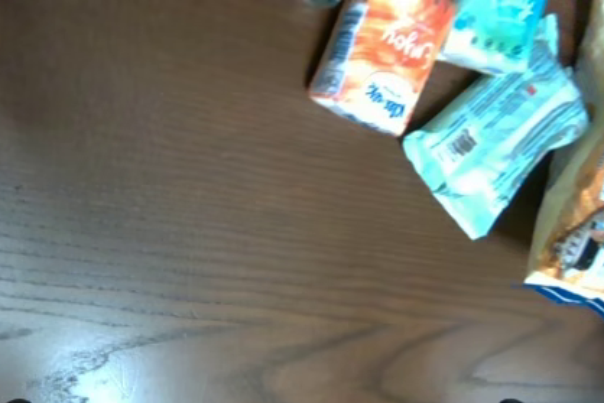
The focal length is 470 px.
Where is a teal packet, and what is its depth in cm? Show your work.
Position in the image: (513, 117)
Endpoints: (435, 194), (570, 79)
Apparent size = √((570 - 435)² + (194 - 79)²) = 177 px
True size ≈ 10.6 cm
Depth = focal length × true size / apparent size = 470 × 10.6 / 177 = 28.1 cm
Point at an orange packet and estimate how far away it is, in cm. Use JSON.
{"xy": [392, 31], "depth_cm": 22.7}
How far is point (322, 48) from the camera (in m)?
0.25
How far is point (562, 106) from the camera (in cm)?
27.8
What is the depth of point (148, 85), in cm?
22.1
